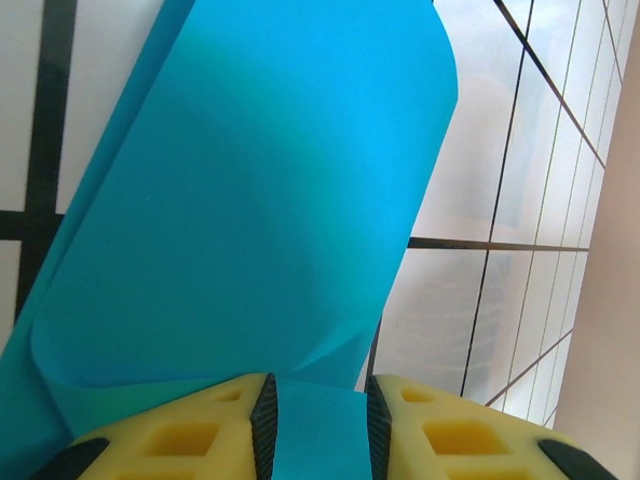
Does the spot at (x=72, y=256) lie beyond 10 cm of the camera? no
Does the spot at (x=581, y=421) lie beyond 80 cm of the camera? no
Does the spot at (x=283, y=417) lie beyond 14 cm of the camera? no
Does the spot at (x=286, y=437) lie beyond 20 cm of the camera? no
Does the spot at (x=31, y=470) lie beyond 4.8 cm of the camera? yes
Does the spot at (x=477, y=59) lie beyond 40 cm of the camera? no
